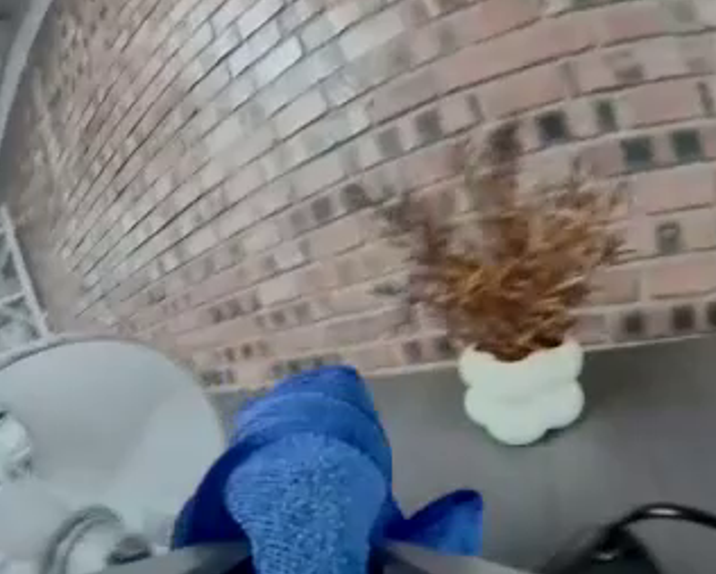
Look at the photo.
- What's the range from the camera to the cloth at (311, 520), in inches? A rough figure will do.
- 3 inches
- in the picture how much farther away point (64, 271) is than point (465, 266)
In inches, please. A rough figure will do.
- 42 inches
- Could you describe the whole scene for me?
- A bright blue cloth is held in a gripper at the bottom of the view, above a dark grey surface. A pale, rounded pot with rusty brown foliage stands to the right, and a round, light-coloured object is on the left. Behind them is a wall of reddish and pale bricks with some dark ones, curved by the wide-angle lens.
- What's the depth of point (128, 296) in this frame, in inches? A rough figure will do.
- 43 inches
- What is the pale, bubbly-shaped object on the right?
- It is a pot or vase holding dried-looking brown foliage.
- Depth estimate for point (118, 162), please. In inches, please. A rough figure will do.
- 36 inches
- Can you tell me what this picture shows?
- A gripper holds a blue cloth over a dark surface, with a white pot of dried brown plants in front of a brick-patterned wall.
